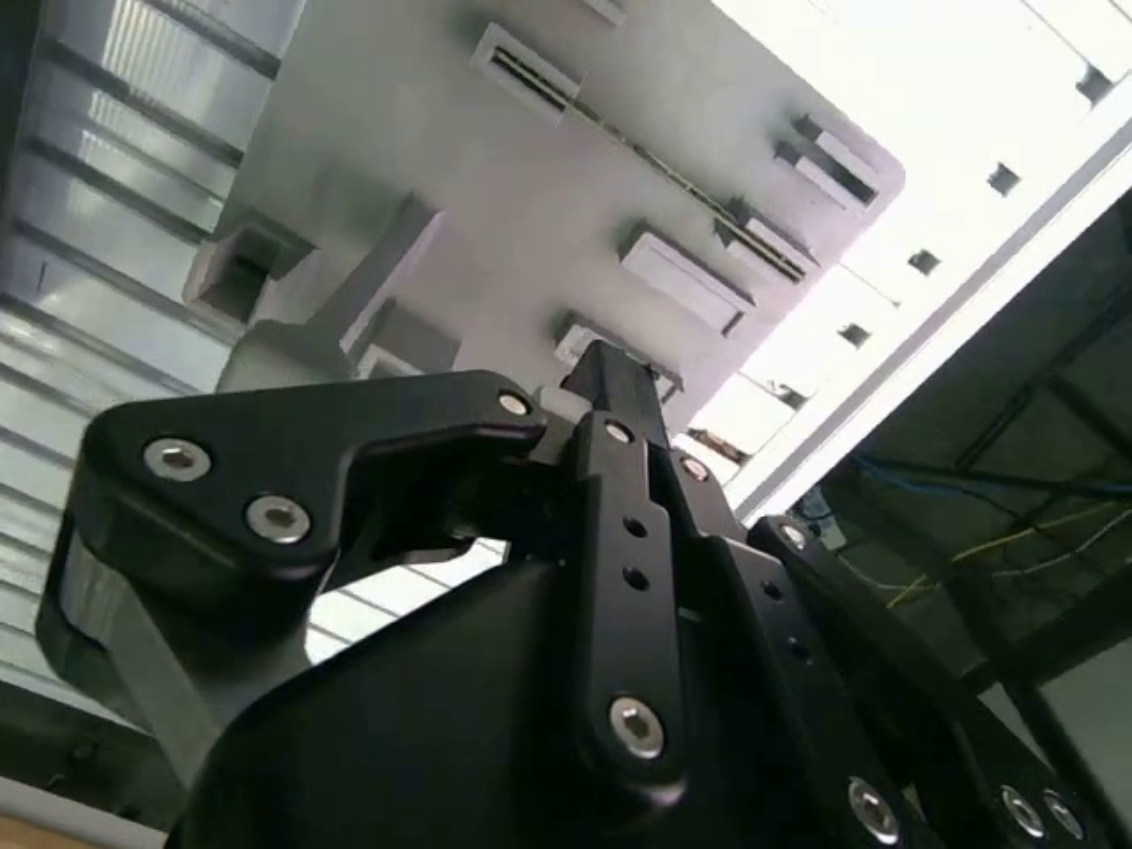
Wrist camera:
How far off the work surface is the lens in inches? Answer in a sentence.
It's 11.0 in up.

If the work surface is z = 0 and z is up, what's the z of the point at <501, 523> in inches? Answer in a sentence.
It's 7.5 in up.

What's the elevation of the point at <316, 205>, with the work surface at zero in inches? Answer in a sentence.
It's 0.0 in up.

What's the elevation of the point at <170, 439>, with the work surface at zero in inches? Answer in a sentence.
It's 8.6 in up.

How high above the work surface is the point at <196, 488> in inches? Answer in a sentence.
It's 8.8 in up.

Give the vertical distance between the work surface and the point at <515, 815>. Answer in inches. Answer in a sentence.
It's 9.8 in up.

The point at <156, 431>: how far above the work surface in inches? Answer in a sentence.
It's 8.6 in up.

